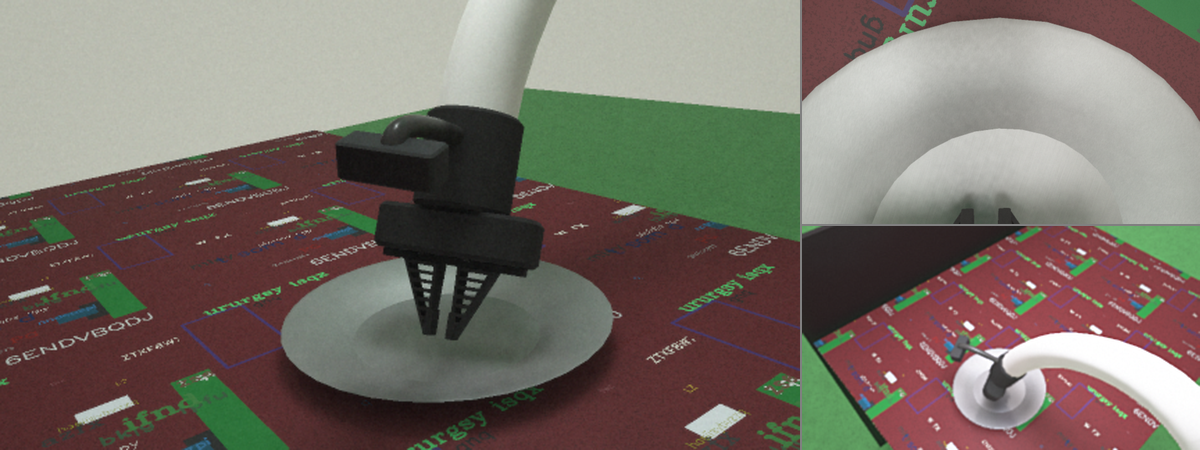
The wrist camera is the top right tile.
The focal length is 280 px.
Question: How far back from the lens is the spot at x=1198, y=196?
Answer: 0.146 meters

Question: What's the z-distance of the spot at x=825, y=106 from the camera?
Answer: 0.121 meters

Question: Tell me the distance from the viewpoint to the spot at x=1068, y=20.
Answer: 0.149 meters

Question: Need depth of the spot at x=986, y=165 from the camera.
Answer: 0.146 meters

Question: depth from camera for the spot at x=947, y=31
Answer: 0.122 meters

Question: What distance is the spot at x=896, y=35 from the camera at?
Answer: 0.140 meters

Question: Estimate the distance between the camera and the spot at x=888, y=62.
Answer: 0.122 meters

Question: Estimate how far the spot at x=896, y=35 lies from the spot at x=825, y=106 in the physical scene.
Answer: 0.047 meters

